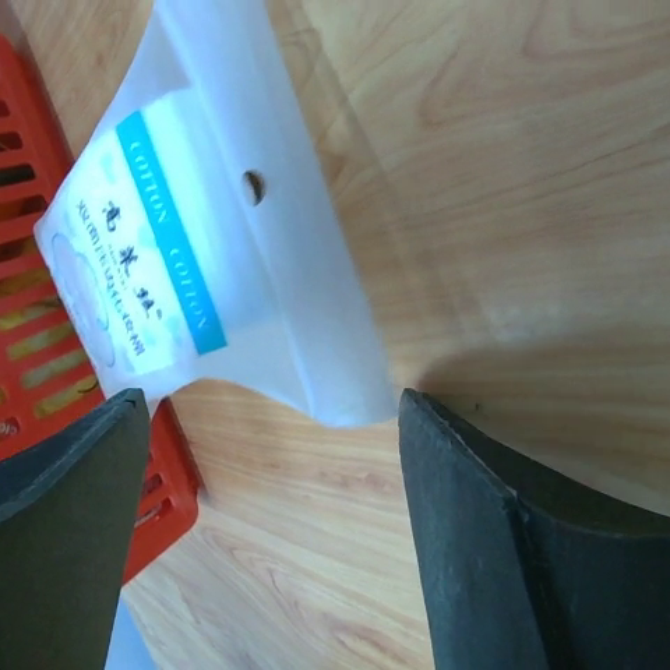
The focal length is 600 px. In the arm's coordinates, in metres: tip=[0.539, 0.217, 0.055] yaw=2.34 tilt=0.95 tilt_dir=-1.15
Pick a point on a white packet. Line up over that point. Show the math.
White packet: pixel (169, 265)
Going straight down, the gripper lands at: (275, 390)
Gap right in the picture: about -0.029 m
Gap up in the picture: about 0.027 m
Picture right, in the arm's axes = (cos(yaw), sin(yaw)) = (cos(2.34), sin(2.34)) = (-0.696, 0.718)
Picture up, in the arm's axes = (-sin(yaw), cos(yaw)) = (-0.718, -0.696)
Move = gap right * picture right + gap up * picture up = -0.029 * (-0.696, 0.718) + 0.027 * (-0.718, -0.696) = (0.001, -0.040) m
Target = tip + move = (0.539, 0.217) + (0.001, -0.040) = (0.540, 0.177) m
Distance to move = sqrt(0.001^2 + (-0.040)^2) = 0.040 m
Already lined up (within 0.02 m)? 0.040 >= 0.02, so no
